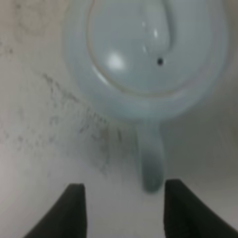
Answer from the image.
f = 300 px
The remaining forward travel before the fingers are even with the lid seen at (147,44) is 8.7 centimeters.
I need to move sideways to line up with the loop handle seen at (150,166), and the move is 2.1 centimeters right.
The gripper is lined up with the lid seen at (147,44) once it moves 1.8 centimeters right and 4.7 centimeters up.
